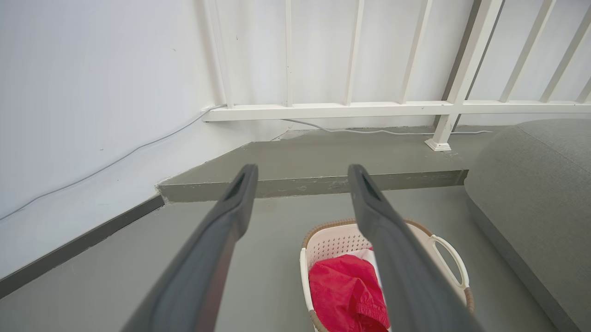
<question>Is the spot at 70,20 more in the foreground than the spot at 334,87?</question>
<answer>yep</answer>
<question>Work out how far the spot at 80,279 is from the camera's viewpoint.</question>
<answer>53.5 cm</answer>
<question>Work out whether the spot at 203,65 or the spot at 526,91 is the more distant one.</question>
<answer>the spot at 526,91</answer>
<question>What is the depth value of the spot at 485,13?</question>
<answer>62.9 cm</answer>
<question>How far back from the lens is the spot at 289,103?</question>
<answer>73.7 cm</answer>
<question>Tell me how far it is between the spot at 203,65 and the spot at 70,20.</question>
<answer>30.1 cm</answer>
